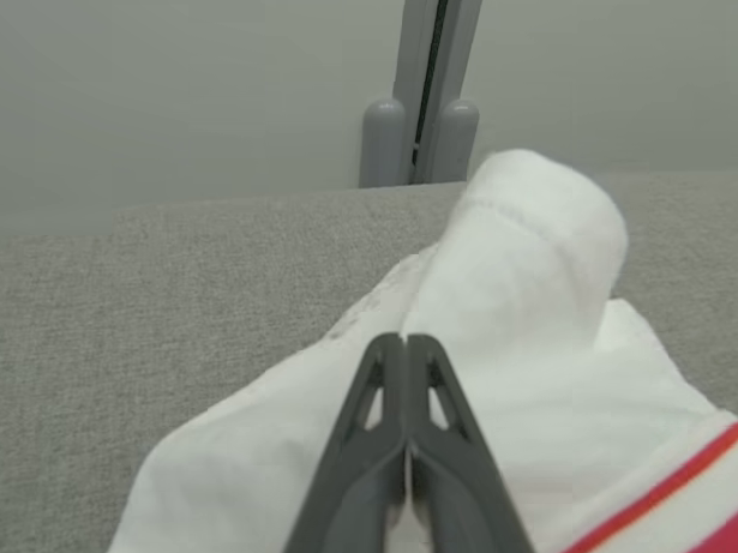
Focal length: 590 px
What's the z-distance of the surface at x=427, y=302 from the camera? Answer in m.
0.128 metres
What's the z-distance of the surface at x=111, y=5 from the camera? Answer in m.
0.456 metres
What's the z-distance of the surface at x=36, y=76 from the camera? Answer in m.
0.480 metres
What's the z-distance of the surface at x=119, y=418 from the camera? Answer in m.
0.162 metres
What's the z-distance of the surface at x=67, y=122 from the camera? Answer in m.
0.511 metres
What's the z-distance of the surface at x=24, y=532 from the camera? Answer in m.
0.138 metres
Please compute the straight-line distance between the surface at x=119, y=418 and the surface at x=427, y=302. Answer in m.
0.093 metres
